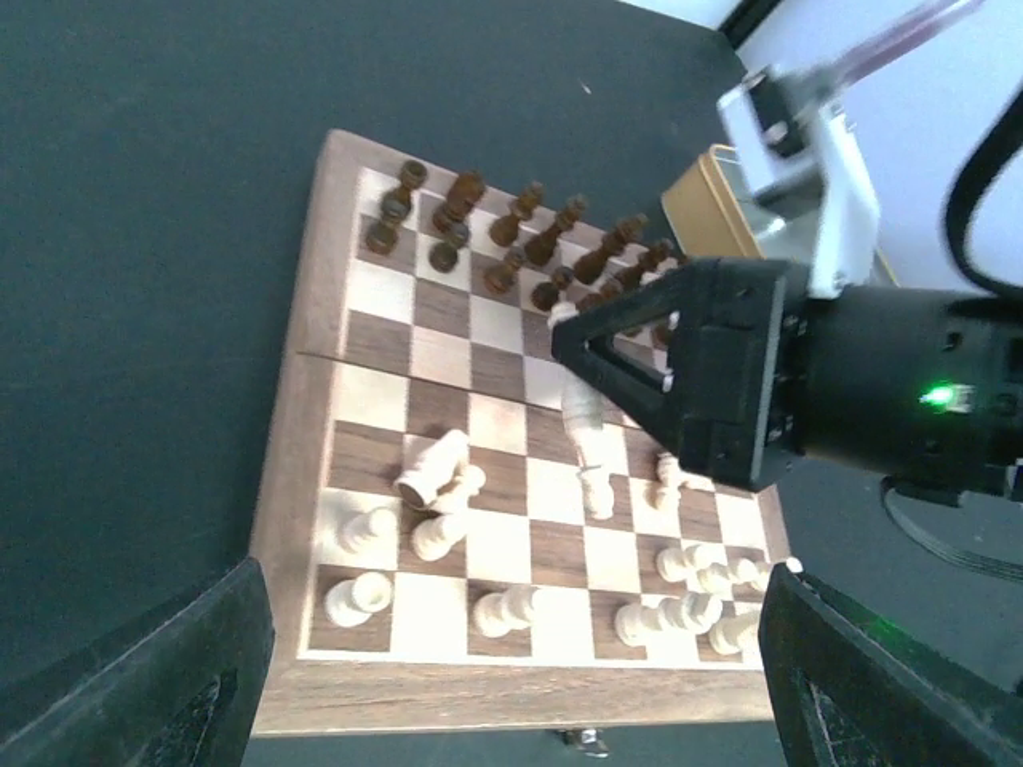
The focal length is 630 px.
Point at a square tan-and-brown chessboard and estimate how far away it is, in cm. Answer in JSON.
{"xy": [406, 352], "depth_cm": 29.3}
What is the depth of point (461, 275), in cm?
33.2
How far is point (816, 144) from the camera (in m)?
0.18
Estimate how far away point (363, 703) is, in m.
0.22
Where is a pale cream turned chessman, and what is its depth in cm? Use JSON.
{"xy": [354, 600], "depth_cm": 20.5}
